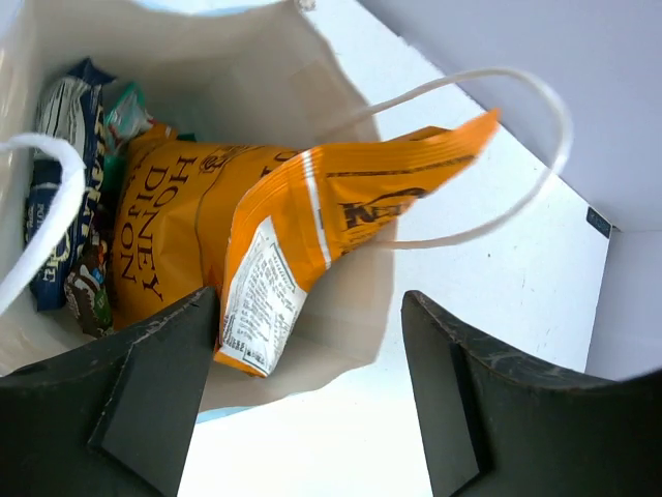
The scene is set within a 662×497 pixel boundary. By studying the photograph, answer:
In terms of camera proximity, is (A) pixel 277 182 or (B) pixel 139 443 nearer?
(B) pixel 139 443

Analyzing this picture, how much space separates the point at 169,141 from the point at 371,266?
0.566ft

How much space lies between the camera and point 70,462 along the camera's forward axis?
67 mm

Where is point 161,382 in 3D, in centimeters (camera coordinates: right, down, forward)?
(-4.0, 3.2, 10.1)

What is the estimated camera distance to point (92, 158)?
0.739 ft

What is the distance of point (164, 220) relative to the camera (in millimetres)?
220

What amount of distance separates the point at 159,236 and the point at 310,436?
379 millimetres

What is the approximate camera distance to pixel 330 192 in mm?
185

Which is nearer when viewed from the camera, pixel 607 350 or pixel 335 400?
pixel 335 400

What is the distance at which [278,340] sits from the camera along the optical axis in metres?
0.210

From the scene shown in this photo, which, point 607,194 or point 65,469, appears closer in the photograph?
point 65,469

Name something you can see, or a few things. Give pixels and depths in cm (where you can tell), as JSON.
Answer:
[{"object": "dark packet", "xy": [88, 292], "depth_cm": 21.8}, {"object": "orange bag", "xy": [300, 223], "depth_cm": 19.4}, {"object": "dark blue chip bag", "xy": [54, 184]}, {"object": "teal bag", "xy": [126, 107], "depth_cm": 29.2}]

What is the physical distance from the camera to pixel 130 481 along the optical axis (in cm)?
8.6

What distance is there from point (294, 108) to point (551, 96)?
1.707 ft

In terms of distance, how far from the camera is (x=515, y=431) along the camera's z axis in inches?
2.42

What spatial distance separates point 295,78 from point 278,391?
0.571ft

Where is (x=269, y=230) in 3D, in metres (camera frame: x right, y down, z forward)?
(-0.025, -0.010, 0.187)

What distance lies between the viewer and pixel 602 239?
87.8cm
